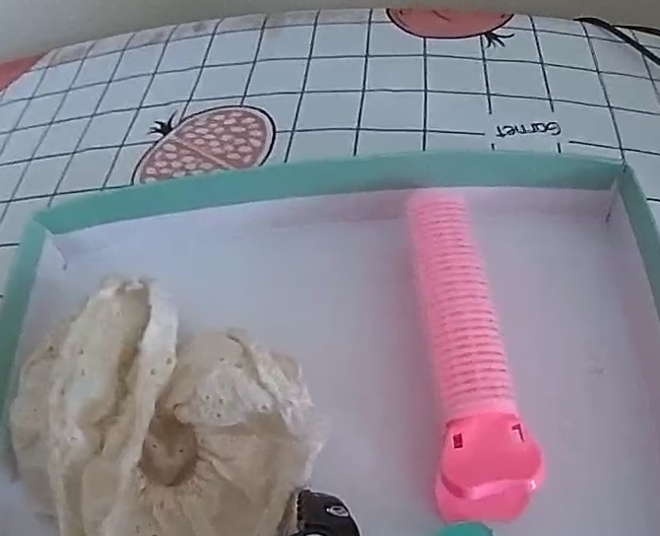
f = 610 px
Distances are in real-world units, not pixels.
So how far is the spot at pixel (35,153) from the spot at pixel (341,507)?
26.2 cm

Depth-wise, which is further back, the spot at pixel (145,253) or the spot at pixel (18,419)?
The spot at pixel (145,253)

Which would the camera see as farther away: the spot at pixel (325,38) or the spot at pixel (341,507)?
The spot at pixel (325,38)

Estimate the distance between the camera and the spot at pixel (333,382).
19.3 cm

